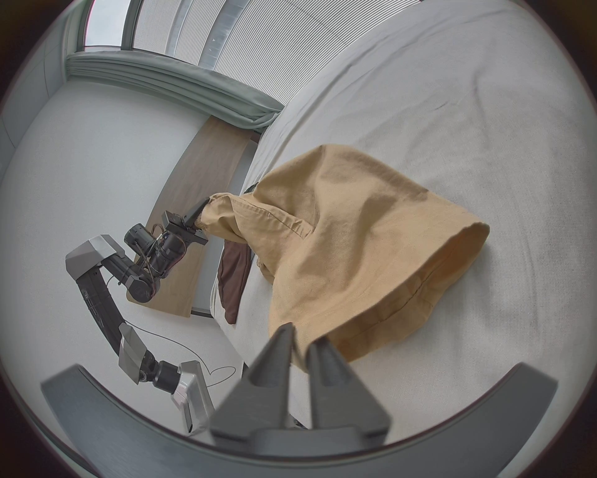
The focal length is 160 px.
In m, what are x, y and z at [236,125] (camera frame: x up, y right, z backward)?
(0.901, -0.496, -1.072)

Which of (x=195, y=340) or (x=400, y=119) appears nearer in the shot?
(x=400, y=119)

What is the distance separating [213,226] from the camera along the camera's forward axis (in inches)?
10.76

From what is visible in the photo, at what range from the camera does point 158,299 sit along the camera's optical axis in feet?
2.198

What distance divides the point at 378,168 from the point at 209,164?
3.853 feet

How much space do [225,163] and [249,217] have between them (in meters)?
1.058

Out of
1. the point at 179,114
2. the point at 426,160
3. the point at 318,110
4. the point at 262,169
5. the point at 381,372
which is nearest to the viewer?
the point at 381,372

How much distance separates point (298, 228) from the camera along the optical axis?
0.218m

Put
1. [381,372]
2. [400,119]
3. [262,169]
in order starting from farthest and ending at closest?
[262,169], [400,119], [381,372]

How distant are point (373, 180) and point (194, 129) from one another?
1.437m

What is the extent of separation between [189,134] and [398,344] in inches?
59.77

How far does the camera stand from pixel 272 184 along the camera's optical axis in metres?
0.245

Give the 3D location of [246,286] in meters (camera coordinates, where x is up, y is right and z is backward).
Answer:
(-0.139, -0.154, -0.455)

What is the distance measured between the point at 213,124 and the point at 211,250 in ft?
3.227

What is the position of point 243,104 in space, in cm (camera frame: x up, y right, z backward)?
(101.4, -41.8, -96.0)

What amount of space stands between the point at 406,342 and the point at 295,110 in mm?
968

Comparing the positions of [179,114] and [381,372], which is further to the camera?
[179,114]

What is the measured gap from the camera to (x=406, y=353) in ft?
0.362

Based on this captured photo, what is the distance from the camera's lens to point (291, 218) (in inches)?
8.84

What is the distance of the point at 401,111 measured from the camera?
0.182m

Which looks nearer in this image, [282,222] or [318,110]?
[282,222]

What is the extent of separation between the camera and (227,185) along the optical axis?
1029 millimetres

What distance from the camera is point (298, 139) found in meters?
0.481
